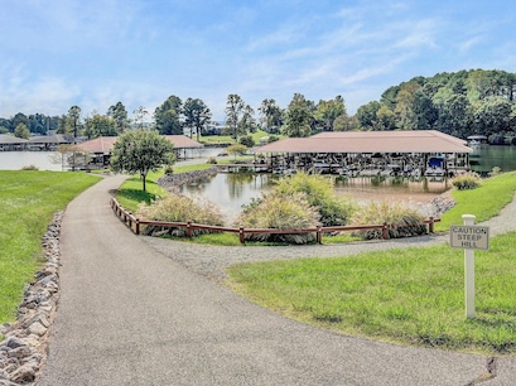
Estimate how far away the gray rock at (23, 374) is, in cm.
560.9
